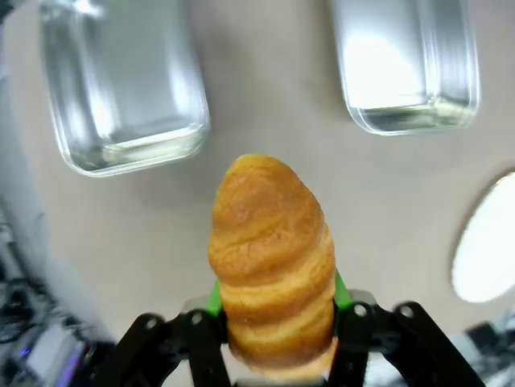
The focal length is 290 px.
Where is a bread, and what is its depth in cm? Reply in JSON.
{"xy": [270, 251], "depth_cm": 9.7}
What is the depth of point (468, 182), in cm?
28.9
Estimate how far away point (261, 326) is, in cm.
10.0
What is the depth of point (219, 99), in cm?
25.2
